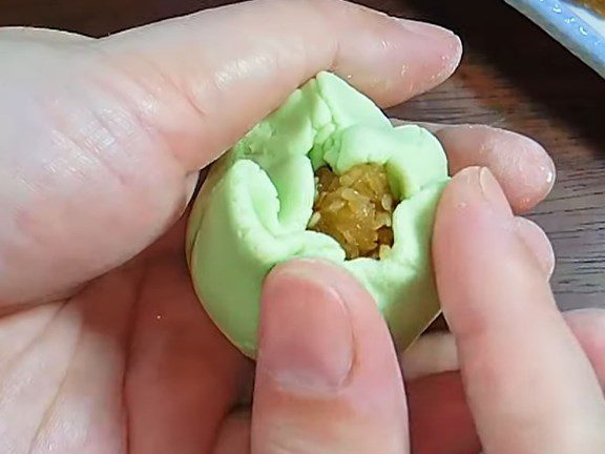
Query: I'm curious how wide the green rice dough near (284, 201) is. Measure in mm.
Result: 36 millimeters.
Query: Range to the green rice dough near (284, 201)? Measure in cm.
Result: 22.3 centimeters.
